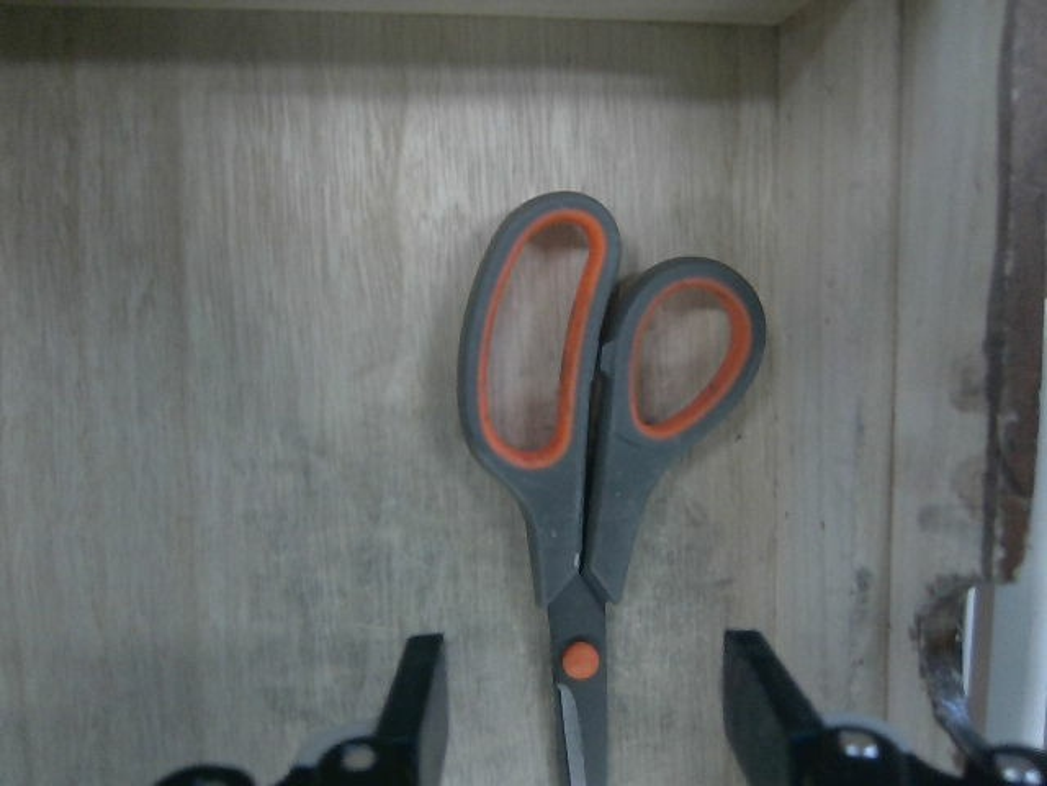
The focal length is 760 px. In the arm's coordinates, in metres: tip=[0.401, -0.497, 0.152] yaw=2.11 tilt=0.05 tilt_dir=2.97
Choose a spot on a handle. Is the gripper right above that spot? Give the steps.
Handle: at (543, 475)
Spot straight below the gripper: (567, 600)
Offset right in the image ≈ -0.007 m
Offset up in the image ≈ 0.035 m
Image right, in the arm's axes = (cos(yaw), sin(yaw)) = (cos(2.11), sin(2.11)) = (-0.513, 0.858)
Image up, in the arm's axes = (-sin(yaw), cos(yaw)) = (-0.858, -0.513)
Move = offset right × image right + offset up × image up = -0.007 × (-0.513, 0.858) + 0.035 × (-0.858, -0.513) = (-0.026, -0.024) m
New position = tip + move = (0.401, -0.497) + (-0.026, -0.024) = (0.375, -0.521) m
Distance to move = √((-0.026)² + (-0.024)²) = 0.035 m
Lined up (within 0.02 m)? 0.035 ≥ 0.02, so no
